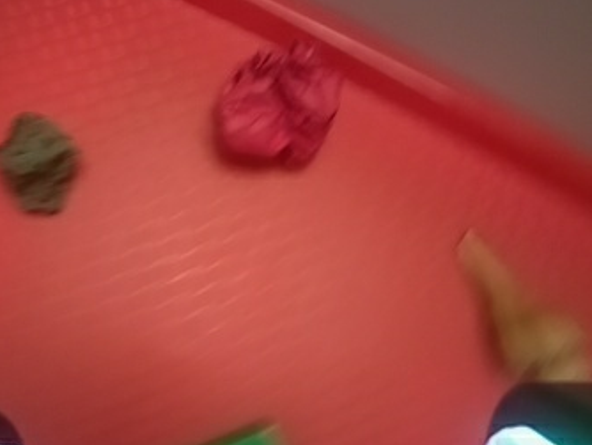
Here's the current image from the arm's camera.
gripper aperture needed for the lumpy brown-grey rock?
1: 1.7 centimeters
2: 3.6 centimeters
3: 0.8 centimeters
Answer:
2
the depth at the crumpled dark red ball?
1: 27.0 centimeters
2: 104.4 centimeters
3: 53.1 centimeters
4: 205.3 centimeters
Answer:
1
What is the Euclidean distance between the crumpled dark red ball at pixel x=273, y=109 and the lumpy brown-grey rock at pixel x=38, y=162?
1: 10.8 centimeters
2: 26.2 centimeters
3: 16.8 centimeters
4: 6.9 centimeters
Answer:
1
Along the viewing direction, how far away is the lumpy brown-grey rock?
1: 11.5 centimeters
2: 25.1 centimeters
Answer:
2
